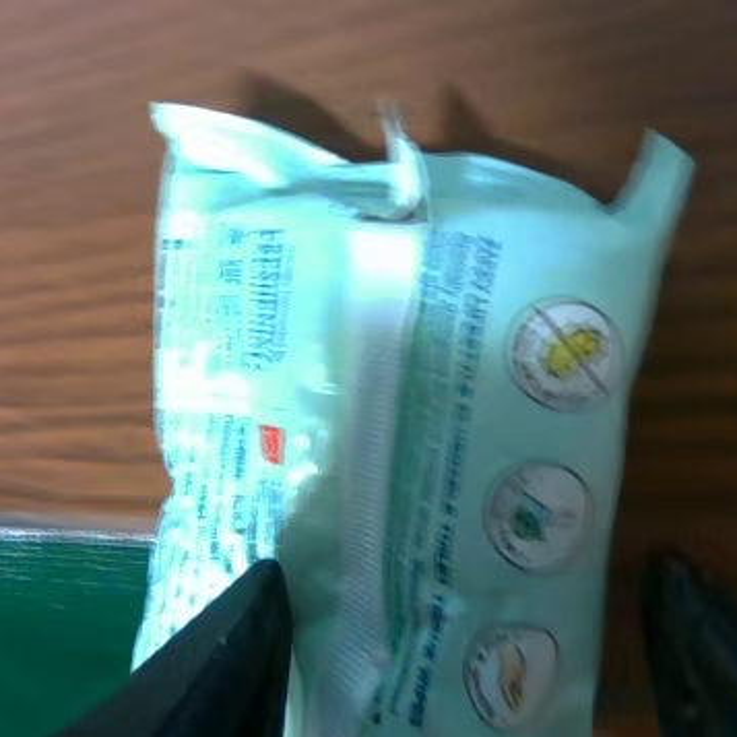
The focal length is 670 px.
Getting the TCP in line with the half-hidden mint packet at 407,296 takes 0.6 centimeters left and 4.4 centimeters up.
The axial distance from the jaws to the half-hidden mint packet at 407,296 is 0.9 centimeters.
